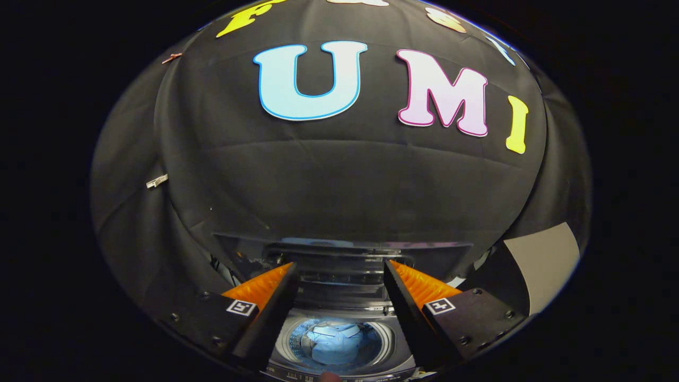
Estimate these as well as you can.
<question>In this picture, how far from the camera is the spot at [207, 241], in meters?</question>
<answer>Roughly 0.69 meters.</answer>
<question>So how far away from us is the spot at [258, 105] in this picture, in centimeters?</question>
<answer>Roughly 44 centimeters.</answer>
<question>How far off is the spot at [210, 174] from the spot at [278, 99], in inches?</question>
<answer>Roughly 18 inches.</answer>
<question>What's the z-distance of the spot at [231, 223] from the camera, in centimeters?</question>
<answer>Roughly 73 centimeters.</answer>
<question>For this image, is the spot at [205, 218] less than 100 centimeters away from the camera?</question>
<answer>Yep.</answer>
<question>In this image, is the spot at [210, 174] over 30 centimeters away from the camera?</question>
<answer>Yep.</answer>
